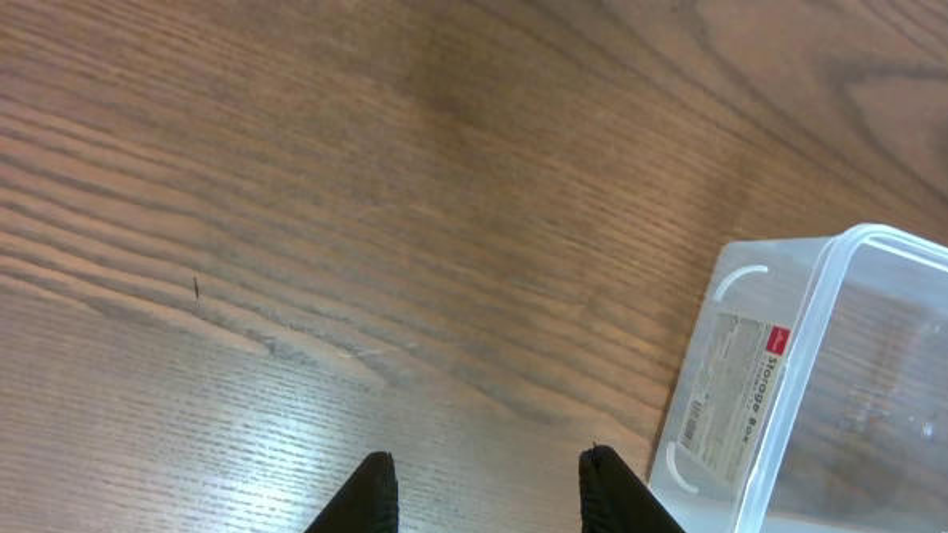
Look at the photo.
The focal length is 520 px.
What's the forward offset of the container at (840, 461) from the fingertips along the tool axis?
19.2 centimeters
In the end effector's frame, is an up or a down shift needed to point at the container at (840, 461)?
down
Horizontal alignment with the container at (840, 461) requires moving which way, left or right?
right
